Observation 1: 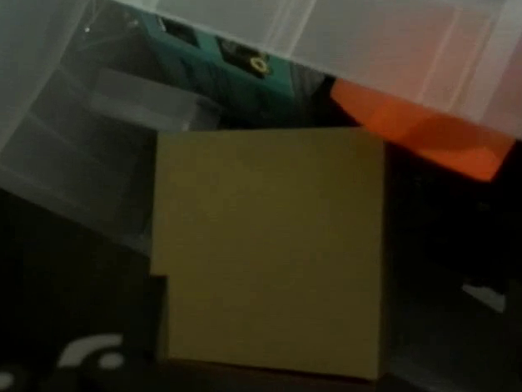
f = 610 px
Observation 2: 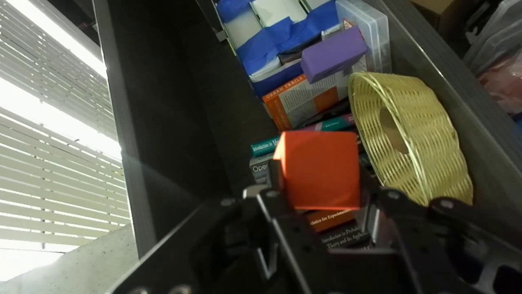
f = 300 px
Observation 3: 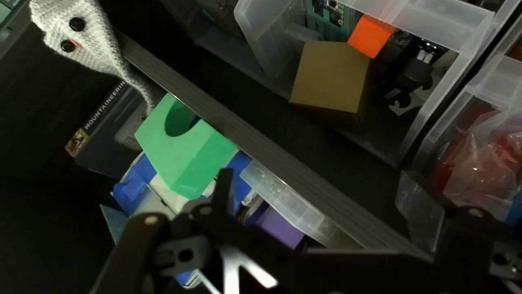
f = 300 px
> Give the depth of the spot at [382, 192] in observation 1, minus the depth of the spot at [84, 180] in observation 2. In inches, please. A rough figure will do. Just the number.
-151
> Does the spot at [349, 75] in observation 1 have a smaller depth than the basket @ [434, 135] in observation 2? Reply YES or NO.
YES
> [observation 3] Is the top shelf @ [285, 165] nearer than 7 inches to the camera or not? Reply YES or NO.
NO
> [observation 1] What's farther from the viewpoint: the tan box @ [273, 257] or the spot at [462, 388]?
spot at [462, 388]
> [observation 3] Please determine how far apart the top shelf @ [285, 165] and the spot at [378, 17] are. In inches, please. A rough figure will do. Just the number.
7
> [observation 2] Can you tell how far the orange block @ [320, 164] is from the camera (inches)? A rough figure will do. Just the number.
6
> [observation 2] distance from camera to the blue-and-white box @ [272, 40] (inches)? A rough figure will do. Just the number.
19
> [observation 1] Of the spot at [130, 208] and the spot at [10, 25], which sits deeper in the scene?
spot at [130, 208]
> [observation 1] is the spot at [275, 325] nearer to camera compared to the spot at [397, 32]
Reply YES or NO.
NO
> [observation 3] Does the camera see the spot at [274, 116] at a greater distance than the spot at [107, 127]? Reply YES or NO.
YES
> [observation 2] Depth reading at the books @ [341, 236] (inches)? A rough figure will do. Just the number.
17
